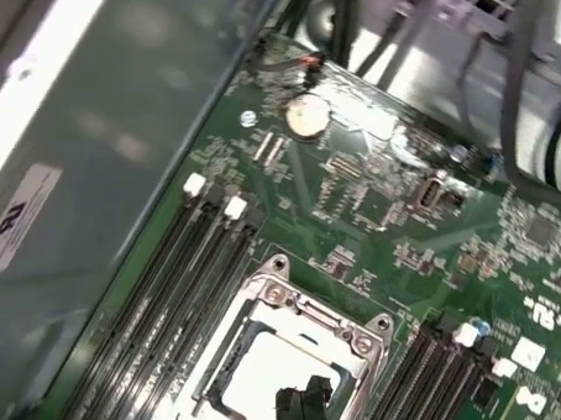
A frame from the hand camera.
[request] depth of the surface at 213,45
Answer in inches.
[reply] 7.4 inches.
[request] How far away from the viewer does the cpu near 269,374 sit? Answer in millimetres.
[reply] 218 millimetres.
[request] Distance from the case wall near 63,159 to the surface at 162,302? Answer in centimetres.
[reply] 11.5 centimetres.
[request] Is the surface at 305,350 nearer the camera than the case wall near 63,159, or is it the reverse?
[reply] The case wall near 63,159.
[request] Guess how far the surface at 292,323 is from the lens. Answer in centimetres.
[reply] 22.1 centimetres.
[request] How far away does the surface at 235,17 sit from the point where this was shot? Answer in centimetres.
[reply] 19.5 centimetres.
